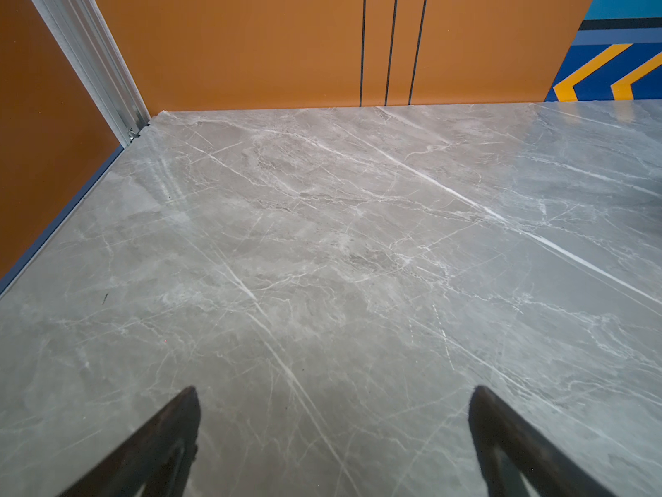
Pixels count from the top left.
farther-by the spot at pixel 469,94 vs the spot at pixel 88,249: 16.4 centimetres
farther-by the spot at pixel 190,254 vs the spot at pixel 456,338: 5.5 centimetres
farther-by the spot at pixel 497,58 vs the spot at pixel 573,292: 18.1 centimetres
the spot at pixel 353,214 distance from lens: 24.8 centimetres
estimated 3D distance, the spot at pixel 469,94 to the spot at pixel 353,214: 30.3 centimetres
